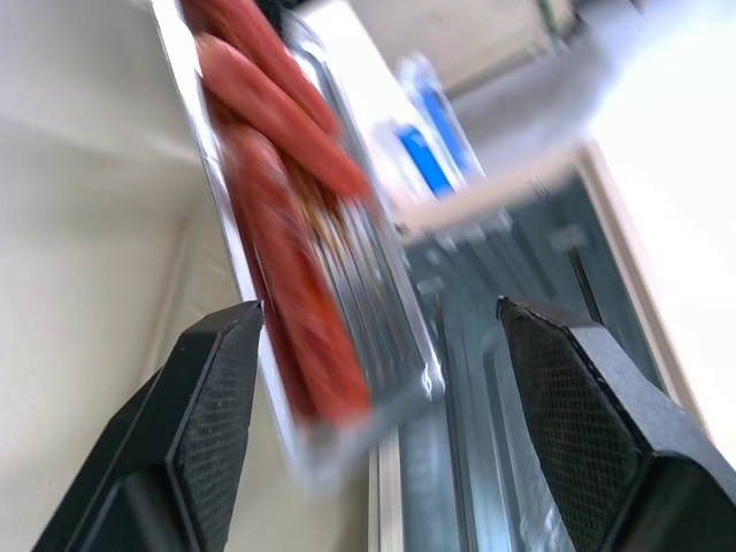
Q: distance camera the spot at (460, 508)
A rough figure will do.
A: 25 cm
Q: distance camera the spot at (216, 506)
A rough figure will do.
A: 7 cm
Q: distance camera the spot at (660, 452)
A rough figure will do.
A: 6 cm
